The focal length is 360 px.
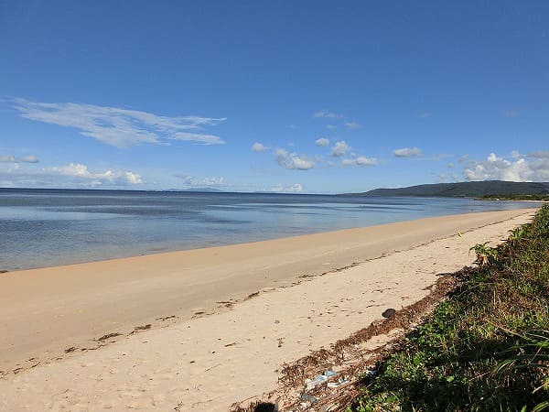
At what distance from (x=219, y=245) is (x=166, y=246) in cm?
270

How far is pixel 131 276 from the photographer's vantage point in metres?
11.7

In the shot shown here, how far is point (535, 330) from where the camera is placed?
3.27 metres

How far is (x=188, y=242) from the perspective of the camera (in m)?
20.3

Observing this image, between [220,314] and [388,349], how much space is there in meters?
3.88

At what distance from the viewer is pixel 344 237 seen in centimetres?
2178

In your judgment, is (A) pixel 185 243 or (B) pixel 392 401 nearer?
(B) pixel 392 401

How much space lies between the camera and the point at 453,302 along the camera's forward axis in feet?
18.5

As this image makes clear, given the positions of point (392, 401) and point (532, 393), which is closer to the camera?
point (532, 393)

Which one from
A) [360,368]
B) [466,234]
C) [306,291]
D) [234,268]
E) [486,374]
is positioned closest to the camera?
[486,374]

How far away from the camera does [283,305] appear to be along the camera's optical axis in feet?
25.4

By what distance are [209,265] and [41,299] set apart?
18.1 feet

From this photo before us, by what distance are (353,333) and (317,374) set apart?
1.61 m

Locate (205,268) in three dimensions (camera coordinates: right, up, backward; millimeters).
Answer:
(-2429, -2204, -12727)

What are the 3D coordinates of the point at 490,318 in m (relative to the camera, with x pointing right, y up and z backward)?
(2.42, -1.25, -4.05)

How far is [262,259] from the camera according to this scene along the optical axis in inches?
571

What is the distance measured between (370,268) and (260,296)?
4.12 m

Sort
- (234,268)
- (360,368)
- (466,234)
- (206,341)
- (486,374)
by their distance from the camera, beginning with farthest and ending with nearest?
(466,234) > (234,268) > (206,341) > (360,368) > (486,374)

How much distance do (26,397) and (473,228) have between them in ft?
88.3

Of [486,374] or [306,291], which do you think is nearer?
[486,374]

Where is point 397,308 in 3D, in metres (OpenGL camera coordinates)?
(2.35, -1.95, -6.93)

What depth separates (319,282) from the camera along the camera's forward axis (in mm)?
9805

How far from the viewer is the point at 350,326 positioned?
20.2 ft
